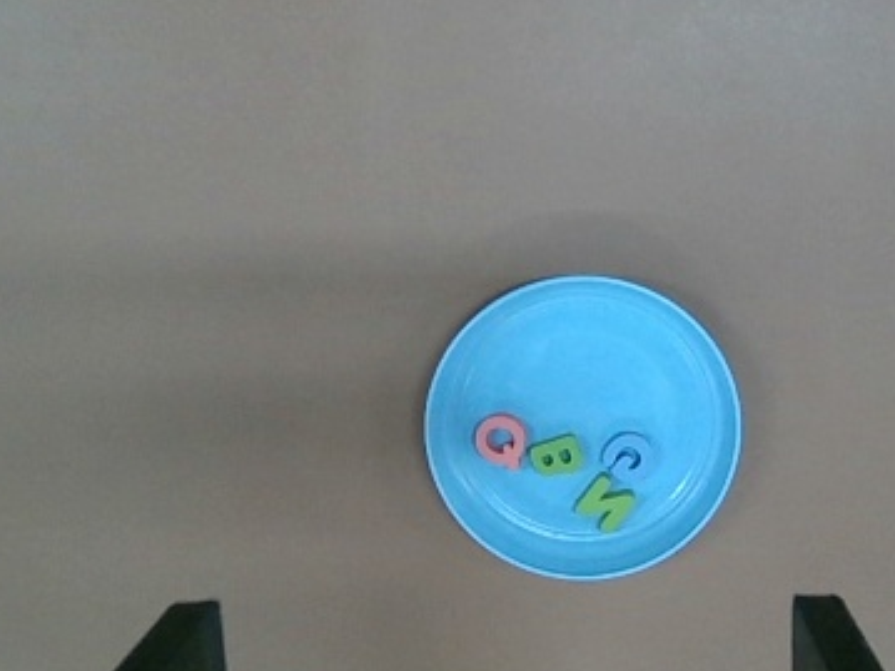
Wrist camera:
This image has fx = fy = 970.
Query: Check whether the blue plate measures more than 490 millimeters from side to side.
Result: nope
